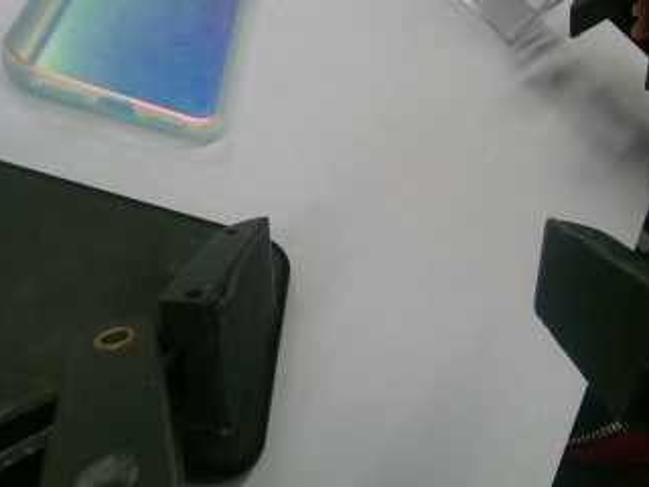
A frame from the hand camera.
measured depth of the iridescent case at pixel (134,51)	7.4 inches
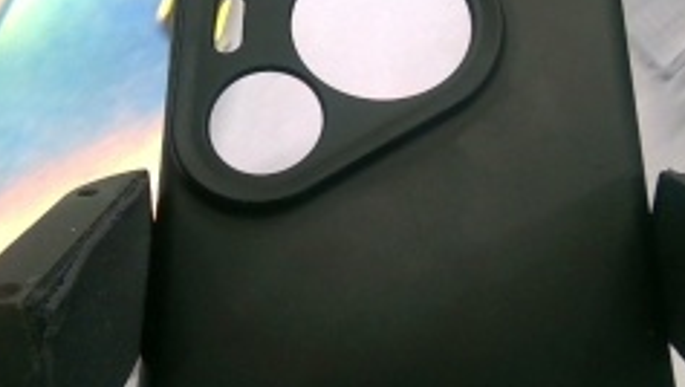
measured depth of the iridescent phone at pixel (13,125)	6.8 inches
